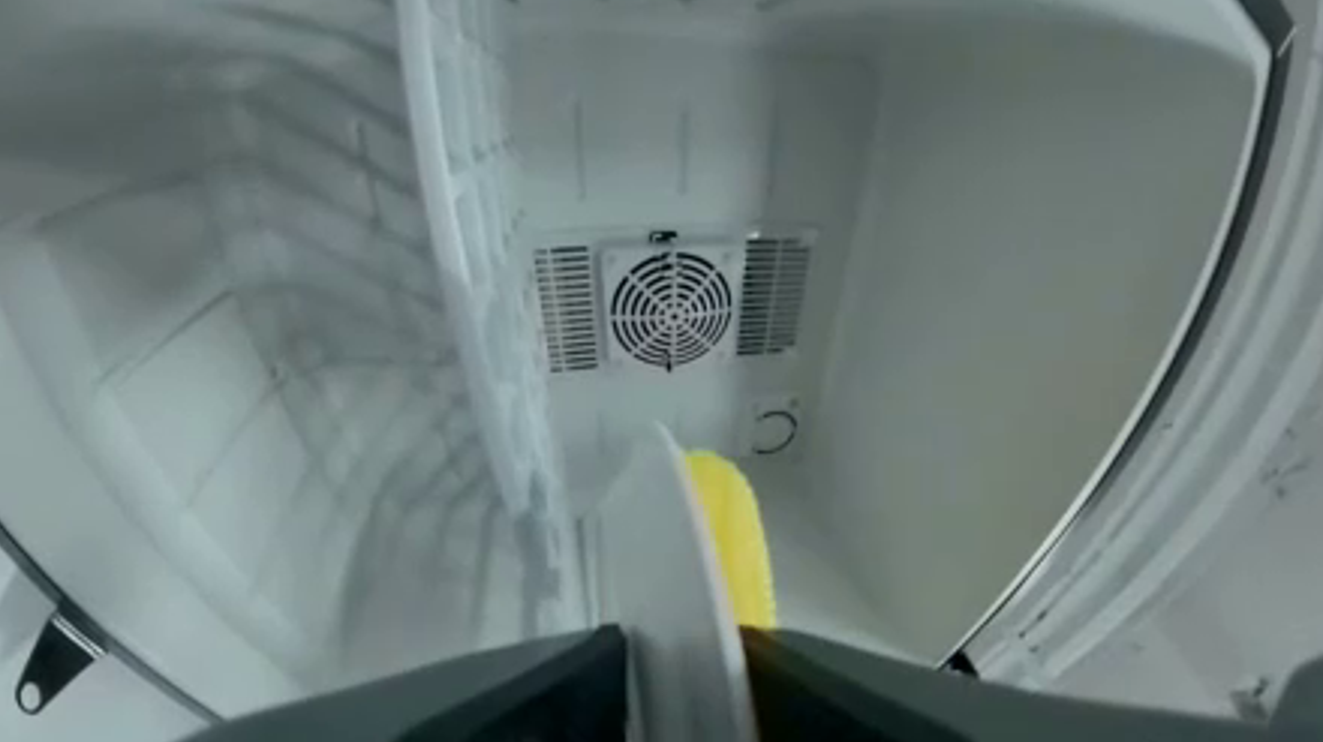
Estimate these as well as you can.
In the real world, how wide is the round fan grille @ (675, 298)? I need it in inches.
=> 3.0 in wide.
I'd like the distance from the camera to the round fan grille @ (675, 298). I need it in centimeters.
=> It's roughly 28.1 cm from the lens.
